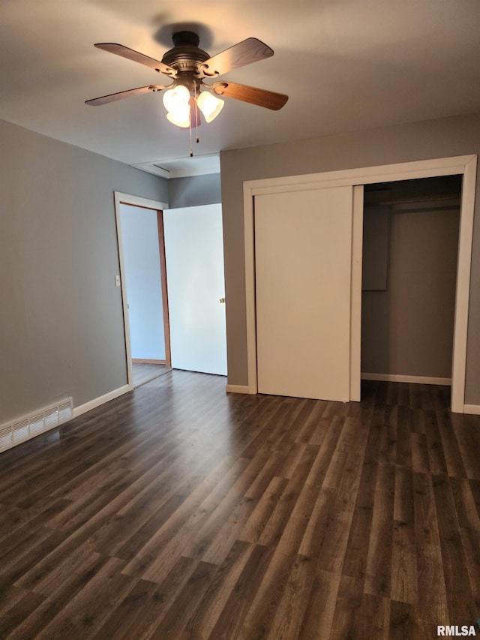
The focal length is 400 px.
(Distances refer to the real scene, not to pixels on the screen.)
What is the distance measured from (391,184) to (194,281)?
2436 mm

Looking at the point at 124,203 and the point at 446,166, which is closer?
the point at 446,166

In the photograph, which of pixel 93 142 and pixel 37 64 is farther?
pixel 93 142

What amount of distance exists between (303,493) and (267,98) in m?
2.19

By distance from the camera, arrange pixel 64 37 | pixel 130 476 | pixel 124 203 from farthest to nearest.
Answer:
pixel 124 203
pixel 130 476
pixel 64 37

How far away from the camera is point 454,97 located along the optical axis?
9.20 ft

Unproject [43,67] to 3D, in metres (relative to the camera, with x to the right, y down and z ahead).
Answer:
(-1.05, -1.35, 2.15)

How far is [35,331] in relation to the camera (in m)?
3.28

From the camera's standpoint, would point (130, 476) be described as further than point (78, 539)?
Yes

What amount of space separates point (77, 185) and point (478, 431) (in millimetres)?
3969

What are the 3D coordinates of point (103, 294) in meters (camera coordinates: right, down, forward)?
(-1.37, -0.26, 4.02)

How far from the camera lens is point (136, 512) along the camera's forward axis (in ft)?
7.41

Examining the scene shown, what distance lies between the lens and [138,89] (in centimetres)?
194

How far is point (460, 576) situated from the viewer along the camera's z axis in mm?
1735

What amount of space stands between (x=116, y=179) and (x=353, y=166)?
7.79ft

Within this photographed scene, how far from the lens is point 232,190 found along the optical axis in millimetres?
3990

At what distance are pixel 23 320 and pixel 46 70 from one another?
1.81 m

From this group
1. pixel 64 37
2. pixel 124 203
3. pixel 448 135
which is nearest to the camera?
pixel 64 37

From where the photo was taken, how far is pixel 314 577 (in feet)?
5.80

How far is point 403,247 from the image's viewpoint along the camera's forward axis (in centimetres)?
427

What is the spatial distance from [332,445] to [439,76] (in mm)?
2533

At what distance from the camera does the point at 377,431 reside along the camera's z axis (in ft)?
10.5

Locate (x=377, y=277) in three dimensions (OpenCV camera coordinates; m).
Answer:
(1.49, -0.46, 4.36)
